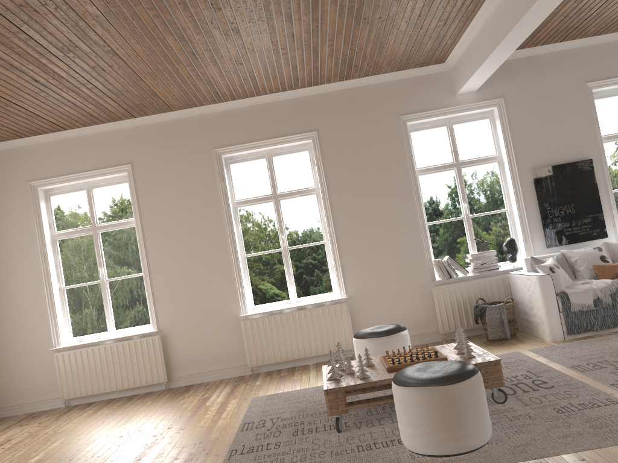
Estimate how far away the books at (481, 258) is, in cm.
612.6
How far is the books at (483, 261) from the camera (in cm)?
611.1
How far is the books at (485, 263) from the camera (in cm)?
610.2
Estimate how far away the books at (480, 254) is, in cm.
611.2
